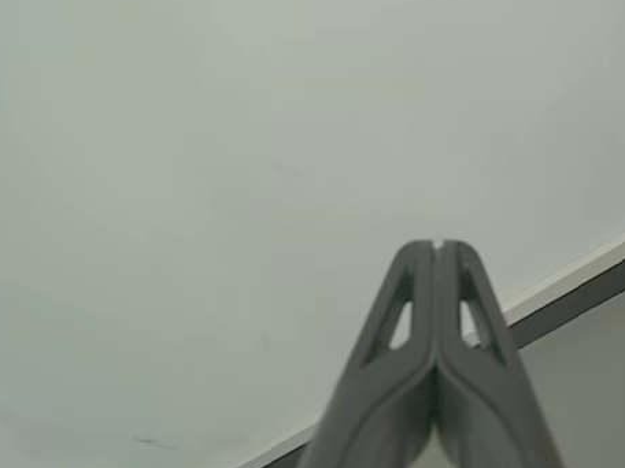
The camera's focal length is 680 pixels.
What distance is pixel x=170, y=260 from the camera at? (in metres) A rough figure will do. 0.82 meters.
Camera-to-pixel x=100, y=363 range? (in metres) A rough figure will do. Approximately 0.93 meters.
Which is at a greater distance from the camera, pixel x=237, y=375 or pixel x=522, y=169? Pixel x=237, y=375, it's more distant.
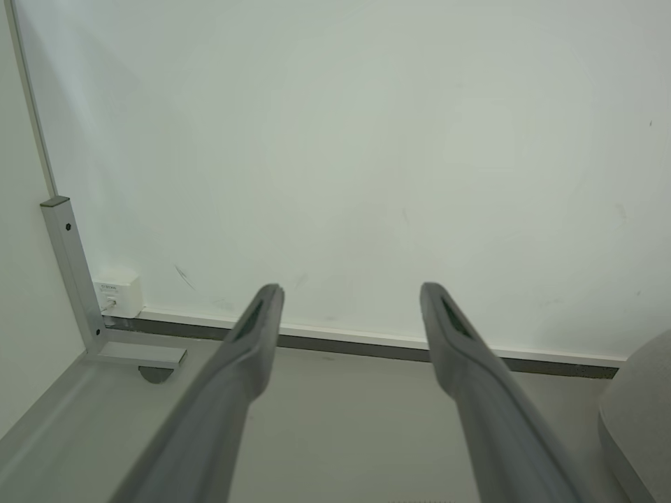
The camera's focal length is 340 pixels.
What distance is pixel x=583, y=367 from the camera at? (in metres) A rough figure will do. 0.80 meters.
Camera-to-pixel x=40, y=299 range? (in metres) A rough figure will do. Approximately 0.54 meters.
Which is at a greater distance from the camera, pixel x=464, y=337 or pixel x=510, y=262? Pixel x=510, y=262, it's more distant.
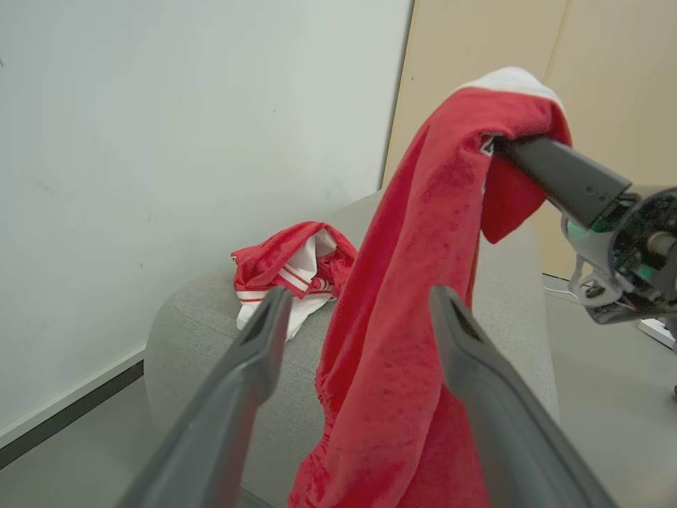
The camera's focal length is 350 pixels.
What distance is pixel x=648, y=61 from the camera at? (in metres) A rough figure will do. 1.18 meters.
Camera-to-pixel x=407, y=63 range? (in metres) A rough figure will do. Approximately 1.51 meters.
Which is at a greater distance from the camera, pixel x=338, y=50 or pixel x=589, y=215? Pixel x=338, y=50, it's more distant.
